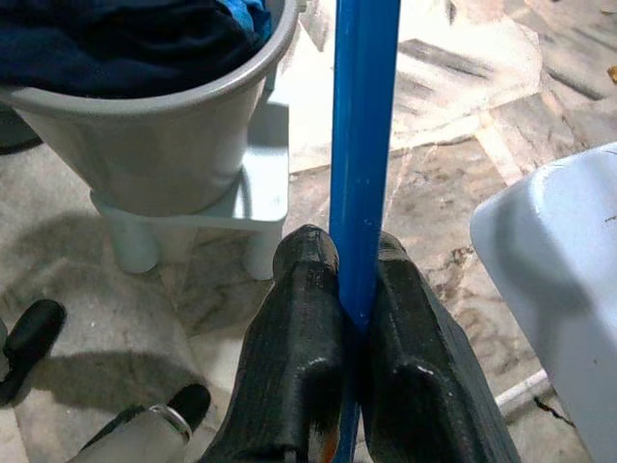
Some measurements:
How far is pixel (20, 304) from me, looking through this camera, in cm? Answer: 72.8 cm
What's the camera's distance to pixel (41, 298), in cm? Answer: 73.9 cm
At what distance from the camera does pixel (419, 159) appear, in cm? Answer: 103.0 cm
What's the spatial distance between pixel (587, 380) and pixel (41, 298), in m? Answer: 0.848 m
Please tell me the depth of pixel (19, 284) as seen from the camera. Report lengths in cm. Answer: 74.0 cm
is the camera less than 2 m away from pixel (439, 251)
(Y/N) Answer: Y
